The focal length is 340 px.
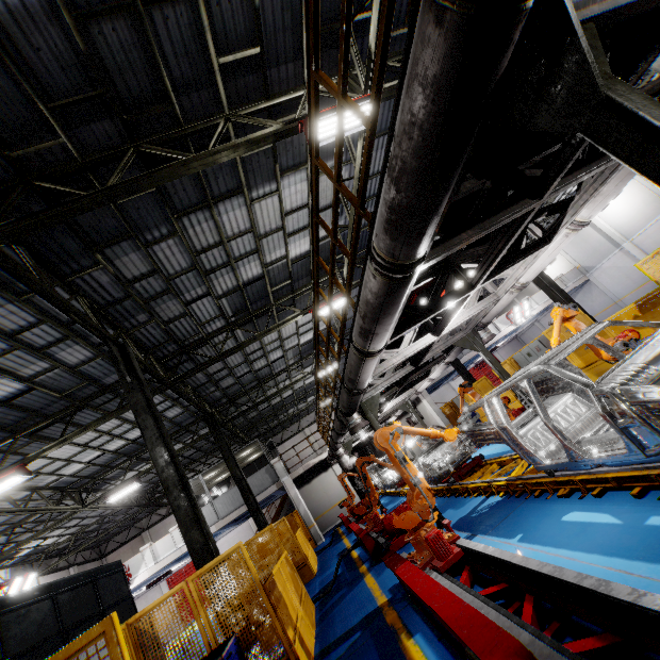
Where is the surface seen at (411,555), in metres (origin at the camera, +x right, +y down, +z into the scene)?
(1.39, 3.84, 5.78)

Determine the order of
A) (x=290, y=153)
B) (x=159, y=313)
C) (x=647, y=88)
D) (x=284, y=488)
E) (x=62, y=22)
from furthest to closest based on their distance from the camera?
1. (x=284, y=488)
2. (x=159, y=313)
3. (x=290, y=153)
4. (x=62, y=22)
5. (x=647, y=88)

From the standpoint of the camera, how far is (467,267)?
6.53 m

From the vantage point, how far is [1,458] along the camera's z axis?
1202cm

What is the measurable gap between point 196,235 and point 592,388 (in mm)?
8979

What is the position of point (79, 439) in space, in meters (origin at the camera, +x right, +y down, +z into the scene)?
(-10.17, 4.42, 13.89)

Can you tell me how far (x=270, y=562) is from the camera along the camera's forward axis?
29.4 feet

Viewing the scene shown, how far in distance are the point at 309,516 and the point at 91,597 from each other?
11.0 m

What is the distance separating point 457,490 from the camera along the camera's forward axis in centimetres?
977

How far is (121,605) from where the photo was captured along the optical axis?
496 inches

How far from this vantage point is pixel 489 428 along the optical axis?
6076 mm

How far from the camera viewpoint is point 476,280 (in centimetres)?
586

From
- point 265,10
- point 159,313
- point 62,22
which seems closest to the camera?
point 62,22

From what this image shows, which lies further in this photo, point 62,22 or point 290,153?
point 290,153

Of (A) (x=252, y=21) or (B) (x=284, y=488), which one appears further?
(B) (x=284, y=488)

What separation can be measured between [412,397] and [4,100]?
16.1 metres

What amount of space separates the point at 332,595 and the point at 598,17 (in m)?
10.9

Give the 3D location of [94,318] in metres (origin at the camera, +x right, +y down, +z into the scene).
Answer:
(-5.93, -0.28, 8.62)

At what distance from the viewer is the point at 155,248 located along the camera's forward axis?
8719 mm

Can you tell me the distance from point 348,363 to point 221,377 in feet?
41.1

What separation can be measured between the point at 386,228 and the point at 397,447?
14.3ft

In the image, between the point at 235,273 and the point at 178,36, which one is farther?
the point at 235,273

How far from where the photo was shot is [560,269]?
100 ft
